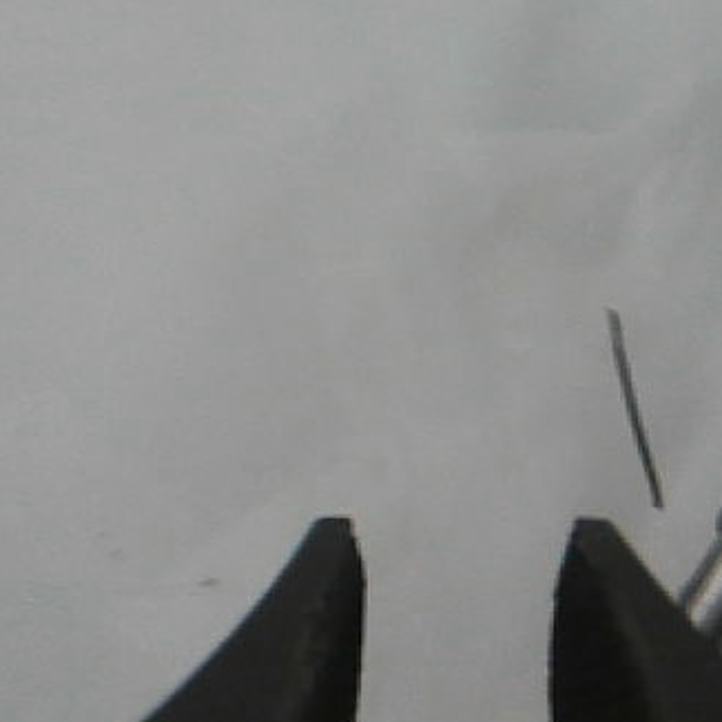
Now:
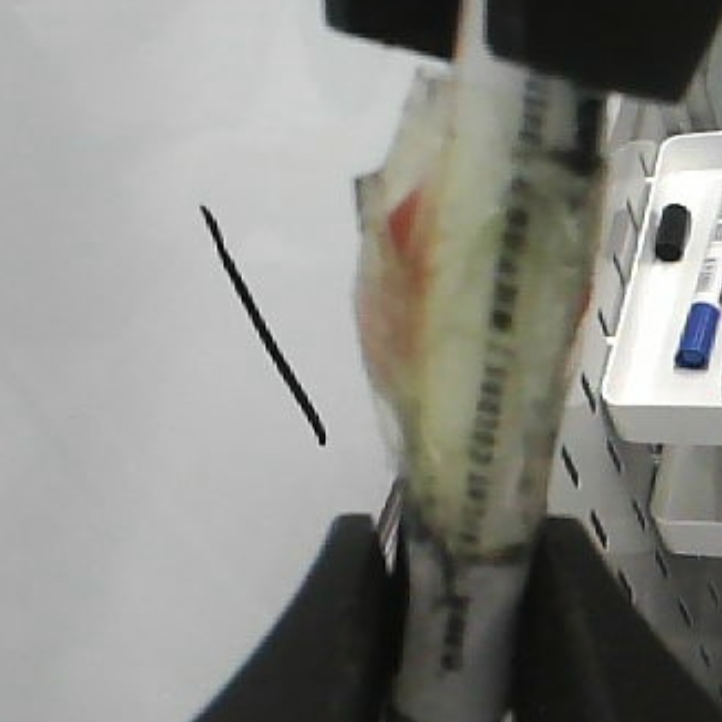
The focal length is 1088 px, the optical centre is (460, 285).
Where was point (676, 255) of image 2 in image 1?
out of view
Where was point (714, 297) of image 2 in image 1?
out of view
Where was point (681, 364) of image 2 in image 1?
out of view
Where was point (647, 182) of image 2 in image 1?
out of view
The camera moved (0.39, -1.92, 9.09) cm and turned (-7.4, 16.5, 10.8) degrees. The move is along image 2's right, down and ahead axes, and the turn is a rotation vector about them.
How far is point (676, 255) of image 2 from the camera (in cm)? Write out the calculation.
Match in image 1: out of view, so can't triangulate
Depth: about 55.9 cm
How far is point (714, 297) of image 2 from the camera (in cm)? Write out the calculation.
Match in image 1: out of view, so can't triangulate
Depth: about 51.9 cm
